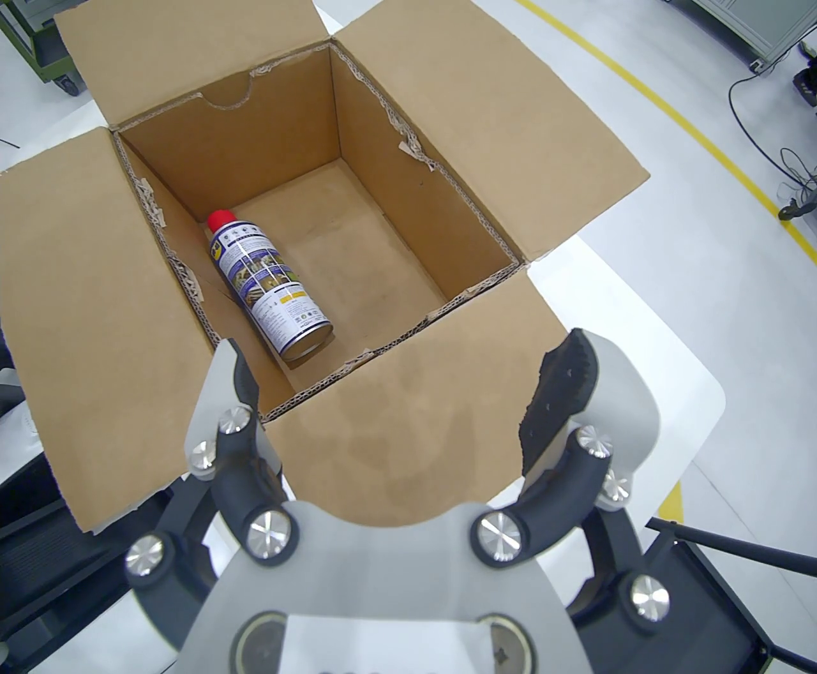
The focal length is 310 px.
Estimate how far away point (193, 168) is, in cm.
32.8
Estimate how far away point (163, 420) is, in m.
0.190
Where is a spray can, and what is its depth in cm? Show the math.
Position in the image: (271, 281)
Edge pixels: (239, 301), (288, 265)
Size in pixels = sqrt((288 - 239)^2 + (301 - 265)^2) = 61 px
Actual size ≈ 6.5 cm
Depth = focal length * actual size / size in pixels = 310 * 6.5 / 61 = 33.0 cm
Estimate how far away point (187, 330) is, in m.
0.209
